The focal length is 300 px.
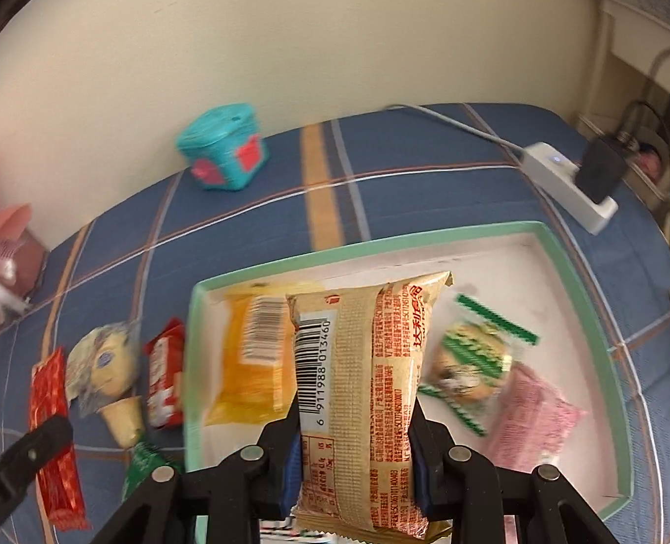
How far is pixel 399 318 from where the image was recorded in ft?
0.27

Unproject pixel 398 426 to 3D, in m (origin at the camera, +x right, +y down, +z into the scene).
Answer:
(0.017, 0.040, 0.070)

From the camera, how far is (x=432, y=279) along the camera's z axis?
9.2 cm

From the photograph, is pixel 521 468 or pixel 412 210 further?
pixel 412 210

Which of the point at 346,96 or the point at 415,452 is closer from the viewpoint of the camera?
the point at 415,452

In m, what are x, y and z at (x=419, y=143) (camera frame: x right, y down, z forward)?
(0.098, -0.158, 0.331)

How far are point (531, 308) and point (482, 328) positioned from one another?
0.06 meters

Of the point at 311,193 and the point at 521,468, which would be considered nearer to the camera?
the point at 521,468

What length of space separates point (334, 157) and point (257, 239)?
136 millimetres

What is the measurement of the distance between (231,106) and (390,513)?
1.257 feet

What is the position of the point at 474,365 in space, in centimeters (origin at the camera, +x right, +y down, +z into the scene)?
(8.6, 5.6, 16.5)

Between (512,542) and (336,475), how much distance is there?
0.419 feet

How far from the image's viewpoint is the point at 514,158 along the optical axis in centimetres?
30.2

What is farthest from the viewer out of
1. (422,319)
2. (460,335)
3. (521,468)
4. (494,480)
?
(460,335)

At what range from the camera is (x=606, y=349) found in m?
0.14

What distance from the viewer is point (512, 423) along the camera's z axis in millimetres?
135

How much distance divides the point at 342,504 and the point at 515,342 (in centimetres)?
15.9

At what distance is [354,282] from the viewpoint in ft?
0.78

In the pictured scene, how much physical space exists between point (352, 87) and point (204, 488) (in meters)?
0.44

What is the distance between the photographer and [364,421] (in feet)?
0.24

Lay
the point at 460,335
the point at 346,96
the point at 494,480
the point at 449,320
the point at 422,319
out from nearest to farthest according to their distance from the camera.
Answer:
1. the point at 494,480
2. the point at 422,319
3. the point at 460,335
4. the point at 449,320
5. the point at 346,96

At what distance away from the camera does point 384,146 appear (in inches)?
13.17

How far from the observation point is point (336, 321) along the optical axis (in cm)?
8.9
